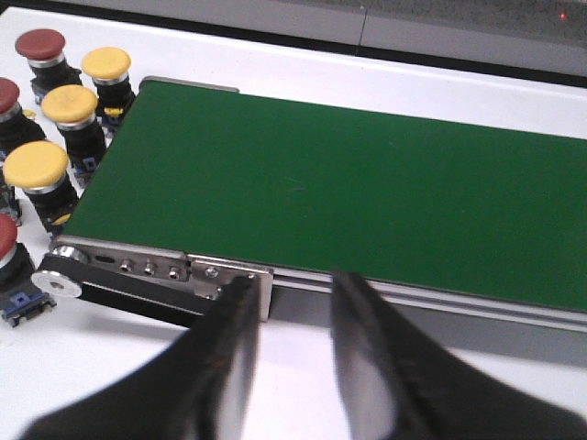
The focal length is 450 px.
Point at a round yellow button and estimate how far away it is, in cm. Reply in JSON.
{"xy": [105, 63], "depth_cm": 36.5}
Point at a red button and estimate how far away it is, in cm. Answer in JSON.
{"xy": [39, 45], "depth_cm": 36.7}
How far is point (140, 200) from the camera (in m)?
0.284
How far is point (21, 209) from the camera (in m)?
0.358
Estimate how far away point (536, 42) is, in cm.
48.0
